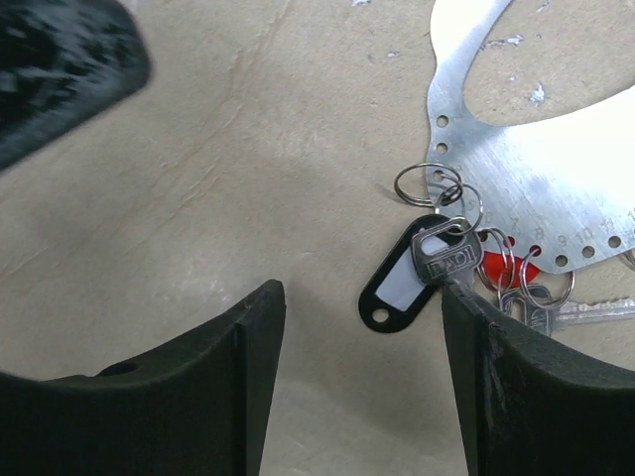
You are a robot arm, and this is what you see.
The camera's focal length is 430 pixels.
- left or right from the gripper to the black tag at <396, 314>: right
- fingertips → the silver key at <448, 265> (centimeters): 3
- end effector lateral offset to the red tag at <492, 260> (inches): right 2
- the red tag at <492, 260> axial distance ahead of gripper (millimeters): 12
